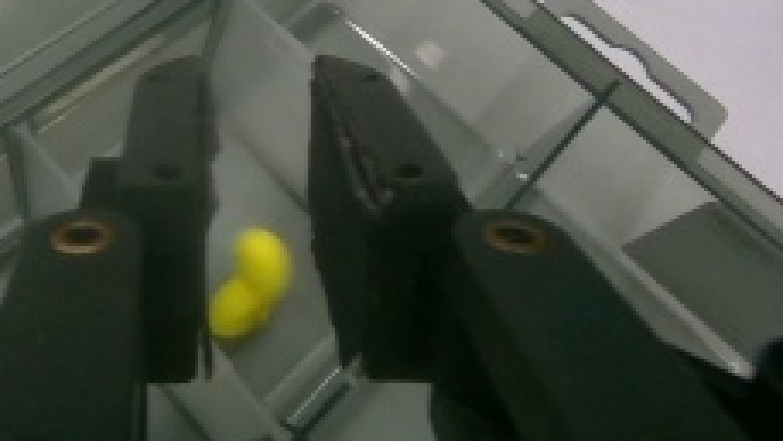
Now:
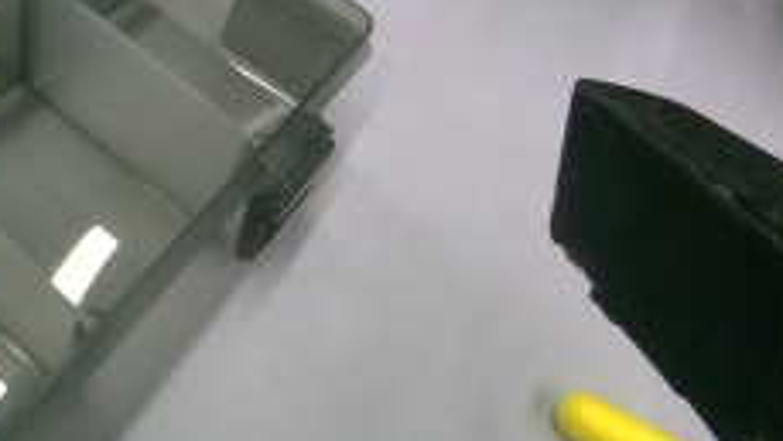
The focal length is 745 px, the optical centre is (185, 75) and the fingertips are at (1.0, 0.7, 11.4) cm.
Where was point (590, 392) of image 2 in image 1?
out of view
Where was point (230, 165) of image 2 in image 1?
out of view
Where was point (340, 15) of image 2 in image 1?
out of view
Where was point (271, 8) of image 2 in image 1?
[741, 251]
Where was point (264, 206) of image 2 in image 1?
out of view
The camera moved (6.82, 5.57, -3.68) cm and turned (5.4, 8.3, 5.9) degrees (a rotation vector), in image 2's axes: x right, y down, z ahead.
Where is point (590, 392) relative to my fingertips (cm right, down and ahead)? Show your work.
In image 1: out of view, so can't triangulate
Estimated depth ~ 17.5 cm
Right of the camera = (x - centre x) * depth / focal length = (590 - 185) * 17.5 / 745 = 9.5 cm
Down from the camera = (y - centre y) * depth / focal length = (392 - 75) * 17.5 / 745 = 7.4 cm
Offset = (right, down, depth) - fingertips = (9.5, 7.4, 17.5) - (1.0, 0.7, 11.4) = (8.5, 6.7, 6.1) cm
Between the fingers? no
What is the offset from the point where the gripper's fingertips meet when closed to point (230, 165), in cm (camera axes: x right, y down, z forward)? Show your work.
In image 1: out of view, so can't triangulate
Estimated depth ~ 15.5 cm
Right of the camera = (x - centre x) * depth / focal length = (230 - 185) * 15.5 / 745 = 0.9 cm
Down from the camera = (y - centre y) * depth / focal length = (165 - 75) * 15.5 / 745 = 1.9 cm
Offset = (right, down, depth) - fingertips = (0.9, 1.9, 15.5) - (1.0, 0.7, 11.4) = (-0.1, 1.2, 4.1) cm
Between the fingers? no
